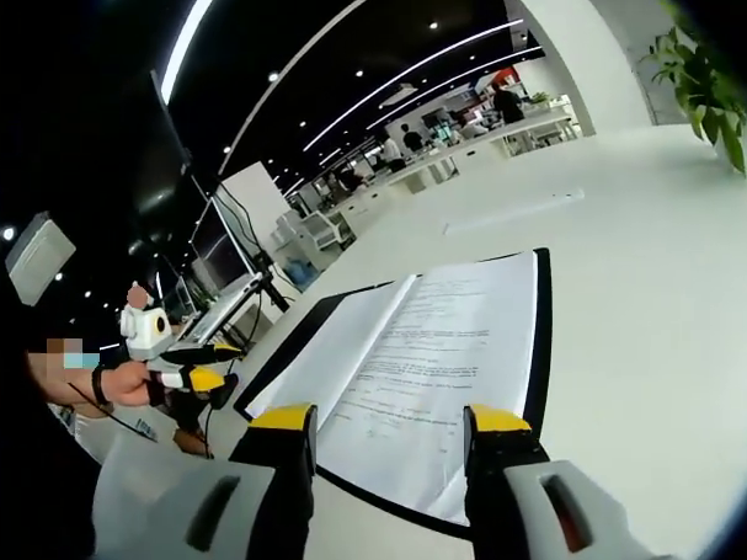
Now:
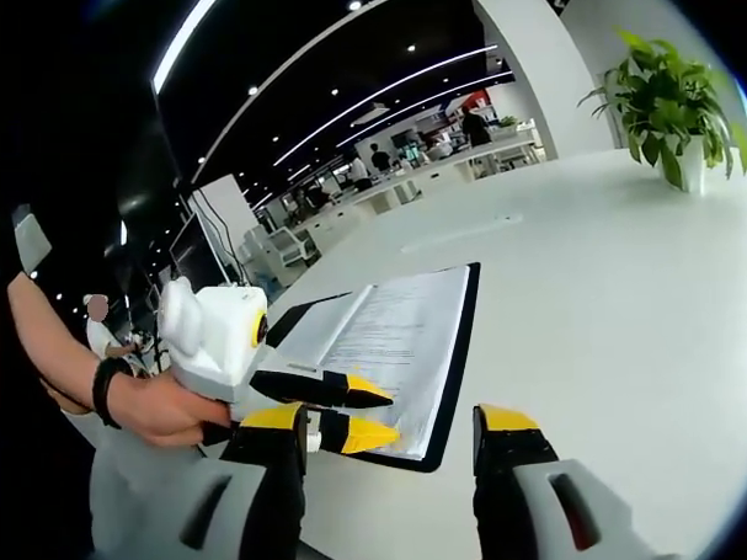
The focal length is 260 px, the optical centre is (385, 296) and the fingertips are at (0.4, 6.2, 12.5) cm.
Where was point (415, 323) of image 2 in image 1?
[477, 324]
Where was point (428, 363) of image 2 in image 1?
[501, 373]
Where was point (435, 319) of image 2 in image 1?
[502, 319]
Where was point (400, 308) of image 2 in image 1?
[455, 303]
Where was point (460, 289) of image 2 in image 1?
[530, 282]
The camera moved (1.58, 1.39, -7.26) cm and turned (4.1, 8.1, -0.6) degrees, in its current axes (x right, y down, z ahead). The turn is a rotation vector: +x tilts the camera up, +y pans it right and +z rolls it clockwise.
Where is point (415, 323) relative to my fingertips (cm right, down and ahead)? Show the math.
Match in image 1: (477, 324)
Lens distortion: too large to triangulate
Depth by eye: about 32.7 cm
Right of the camera = (x - centre x) * depth / focal length = (415 - 385) * 32.7 / 260 = 3.8 cm
Down from the camera = (y - centre y) * depth / focal length = (323 - 296) * 32.7 / 260 = 3.4 cm
Offset = (right, down, depth) - fingertips = (3.8, 3.4, 32.7) - (0.4, 6.2, 12.5) = (3.4, -2.8, 20.2) cm
Between the fingers? no
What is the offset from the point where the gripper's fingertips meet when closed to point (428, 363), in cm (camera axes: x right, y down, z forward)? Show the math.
Match in image 1: (501, 373)
Lens distortion: too large to triangulate
Depth by eye: about 25.6 cm
Right of the camera: about 4.4 cm
Down from the camera: about 6.9 cm
Offset = (right, down, depth) - fingertips = (4.4, 6.9, 25.6) - (0.4, 6.2, 12.5) = (4.0, 0.7, 13.1) cm
Between the fingers? no
